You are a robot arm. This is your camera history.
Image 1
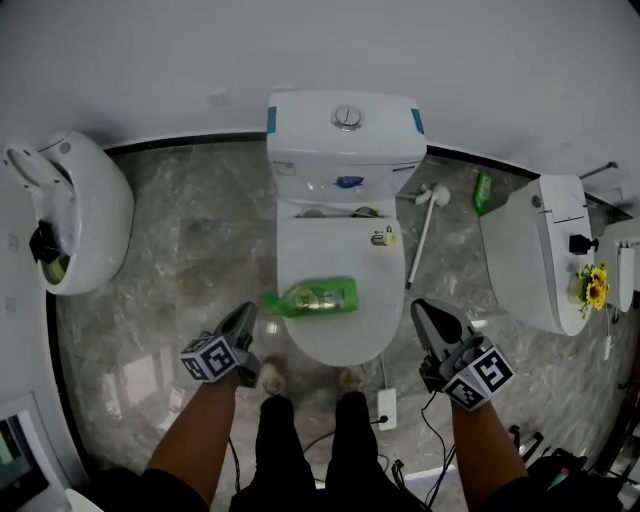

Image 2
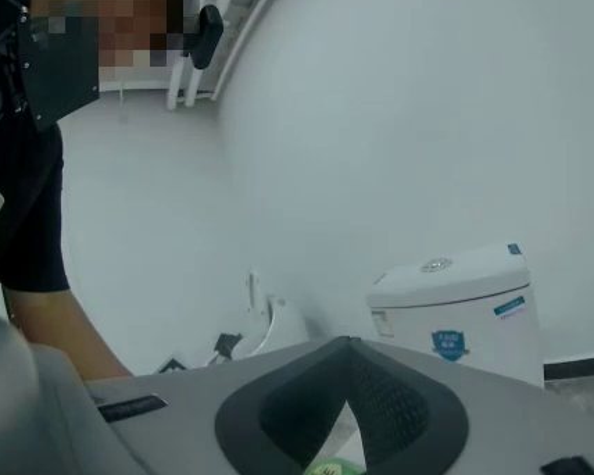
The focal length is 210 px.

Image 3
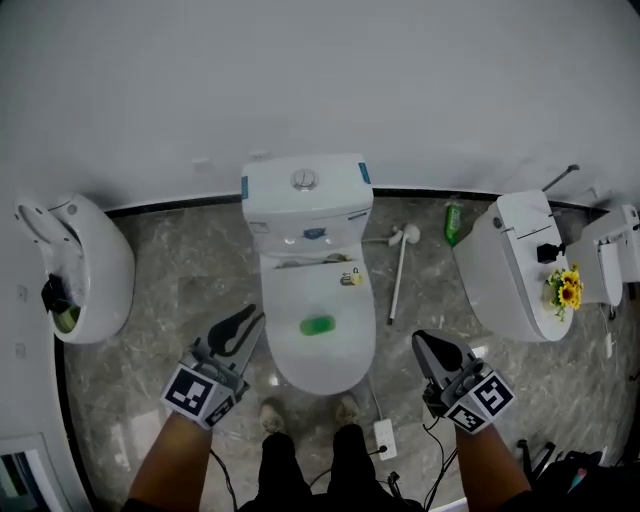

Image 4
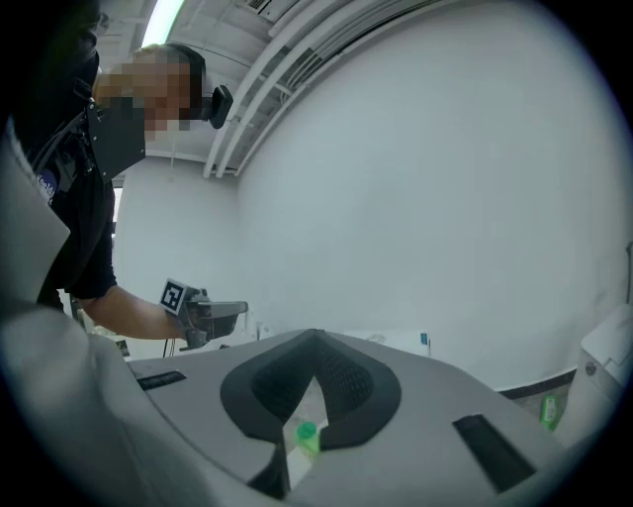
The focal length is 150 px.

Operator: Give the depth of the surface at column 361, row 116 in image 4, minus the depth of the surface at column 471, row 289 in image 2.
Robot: 356 millimetres
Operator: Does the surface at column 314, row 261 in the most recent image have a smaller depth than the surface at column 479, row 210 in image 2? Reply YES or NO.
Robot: NO
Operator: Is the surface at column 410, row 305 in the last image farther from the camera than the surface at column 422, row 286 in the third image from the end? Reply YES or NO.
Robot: YES
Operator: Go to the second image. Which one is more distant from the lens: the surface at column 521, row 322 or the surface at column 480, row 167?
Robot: the surface at column 480, row 167
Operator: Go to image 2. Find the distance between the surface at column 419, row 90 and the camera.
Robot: 430 millimetres
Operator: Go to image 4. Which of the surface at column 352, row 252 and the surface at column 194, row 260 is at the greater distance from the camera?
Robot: the surface at column 194, row 260
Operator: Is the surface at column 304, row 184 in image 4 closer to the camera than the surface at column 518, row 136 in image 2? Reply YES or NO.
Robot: NO
